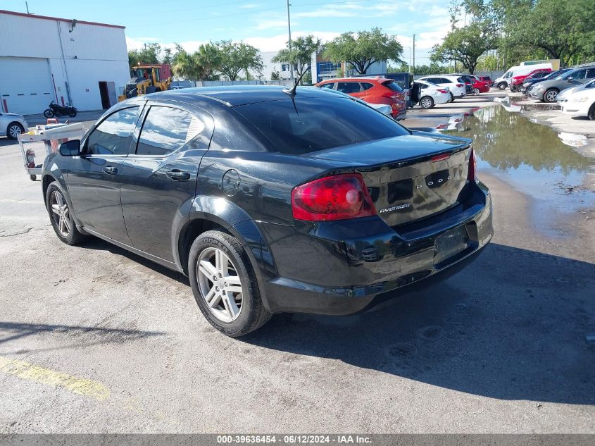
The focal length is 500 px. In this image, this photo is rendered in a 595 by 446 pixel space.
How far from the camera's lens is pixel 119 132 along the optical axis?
456 centimetres

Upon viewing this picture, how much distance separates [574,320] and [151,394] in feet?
9.60

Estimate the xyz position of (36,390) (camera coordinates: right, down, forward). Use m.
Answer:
(-1.60, 1.02, 3.06)

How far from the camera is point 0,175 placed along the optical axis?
36.7 feet

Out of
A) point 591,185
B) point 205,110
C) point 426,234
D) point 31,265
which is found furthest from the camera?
point 591,185

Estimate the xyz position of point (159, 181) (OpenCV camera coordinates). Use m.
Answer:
(-1.07, -0.32, 3.87)

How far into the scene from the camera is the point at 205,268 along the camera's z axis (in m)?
3.64

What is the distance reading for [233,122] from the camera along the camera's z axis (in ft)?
11.7

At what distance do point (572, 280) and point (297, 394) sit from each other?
108 inches

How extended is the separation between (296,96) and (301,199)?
5.06ft

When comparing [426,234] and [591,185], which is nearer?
[426,234]

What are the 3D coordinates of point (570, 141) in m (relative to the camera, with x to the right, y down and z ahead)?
(6.79, -2.03, 12.45)

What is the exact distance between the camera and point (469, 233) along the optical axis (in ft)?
11.4

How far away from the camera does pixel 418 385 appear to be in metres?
2.96

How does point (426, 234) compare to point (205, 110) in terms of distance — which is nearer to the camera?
point (426, 234)

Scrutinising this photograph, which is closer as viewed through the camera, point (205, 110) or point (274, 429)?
point (274, 429)

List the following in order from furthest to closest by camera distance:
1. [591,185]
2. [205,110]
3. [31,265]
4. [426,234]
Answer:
[591,185] > [31,265] > [205,110] > [426,234]

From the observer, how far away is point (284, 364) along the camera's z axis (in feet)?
10.7

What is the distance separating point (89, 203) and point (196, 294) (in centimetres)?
183

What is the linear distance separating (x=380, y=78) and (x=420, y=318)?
687 inches

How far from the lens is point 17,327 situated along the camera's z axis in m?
3.90

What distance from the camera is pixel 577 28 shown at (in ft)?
149

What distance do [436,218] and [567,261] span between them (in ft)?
6.94
